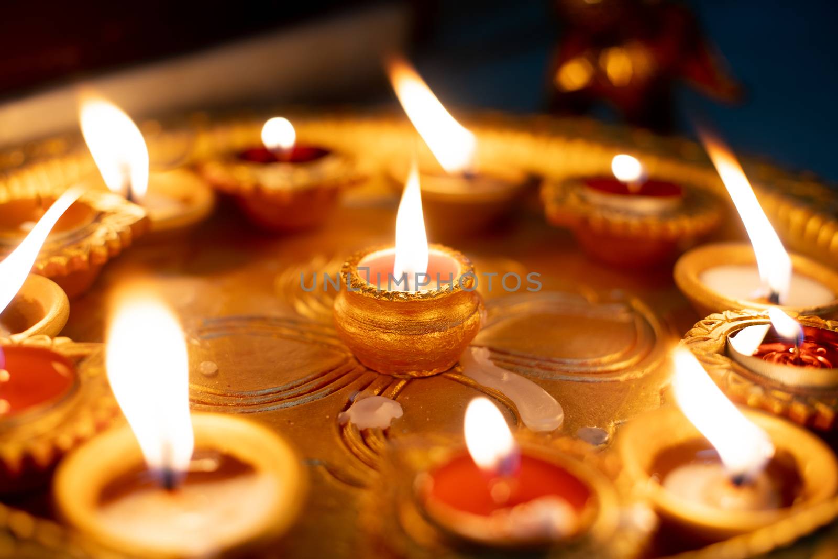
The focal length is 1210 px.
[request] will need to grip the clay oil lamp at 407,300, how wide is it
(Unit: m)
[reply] around 0.045 metres
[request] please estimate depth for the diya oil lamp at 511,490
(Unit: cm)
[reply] around 30.2 centimetres
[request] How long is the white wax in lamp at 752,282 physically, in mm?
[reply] around 47 millimetres
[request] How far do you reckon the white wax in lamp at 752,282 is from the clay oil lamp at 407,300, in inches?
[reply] around 5.2 inches
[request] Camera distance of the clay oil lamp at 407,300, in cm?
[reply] around 36.7 centimetres
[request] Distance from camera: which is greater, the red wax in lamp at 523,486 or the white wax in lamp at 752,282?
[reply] the white wax in lamp
